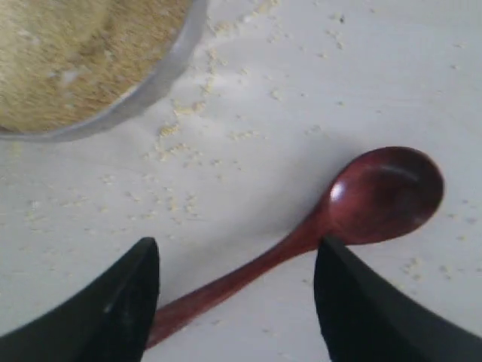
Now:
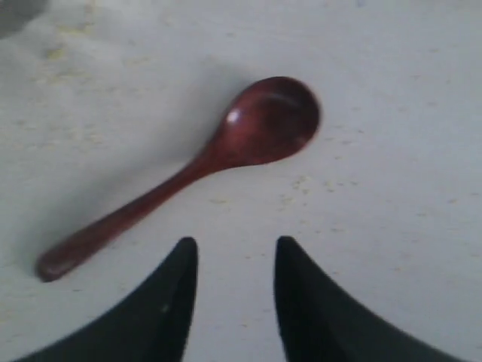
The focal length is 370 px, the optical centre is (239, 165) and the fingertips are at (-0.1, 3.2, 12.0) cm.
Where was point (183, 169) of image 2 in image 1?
[277, 245]
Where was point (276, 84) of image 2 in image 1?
[390, 155]
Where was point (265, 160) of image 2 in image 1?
[371, 239]
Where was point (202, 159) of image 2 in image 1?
[299, 235]
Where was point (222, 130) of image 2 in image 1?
[323, 204]
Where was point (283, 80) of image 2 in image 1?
[399, 150]
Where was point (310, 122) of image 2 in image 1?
[429, 198]
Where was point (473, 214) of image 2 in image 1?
out of view
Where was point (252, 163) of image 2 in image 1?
[355, 242]
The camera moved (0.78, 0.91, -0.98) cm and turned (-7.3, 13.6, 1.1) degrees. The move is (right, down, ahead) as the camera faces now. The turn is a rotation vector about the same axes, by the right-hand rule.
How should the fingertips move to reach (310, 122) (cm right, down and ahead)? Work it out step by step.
In image 1: (429, 198)
Lens distortion: too large to triangulate
Estimated depth ≈ 19.6 cm
Right of the camera = (x - centre x) * depth / focal length = (310 - 239) * 19.6 / 370 = 3.8 cm
Down from the camera = (y - centre y) * depth / focal length = (122 - 165) * 19.6 / 370 = -2.3 cm
From the fingertips = (right, down, depth) - fingertips = (3.8, -2.3, 19.6) - (-0.1, 3.2, 12.0) = (3.9, -5.5, 7.6) cm
Between the fingers? no
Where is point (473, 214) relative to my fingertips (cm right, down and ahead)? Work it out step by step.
In image 1: out of view, so can't triangulate
Estimated depth ≈ 21.9 cm
Right of the camera ≈ 13.7 cm
Down from the camera ≈ 2.9 cm
From the fingertips = (right, down, depth) - fingertips = (13.7, 2.9, 21.9) - (-0.1, 3.2, 12.0) = (13.8, -0.3, 9.9) cm
Between the fingers? no
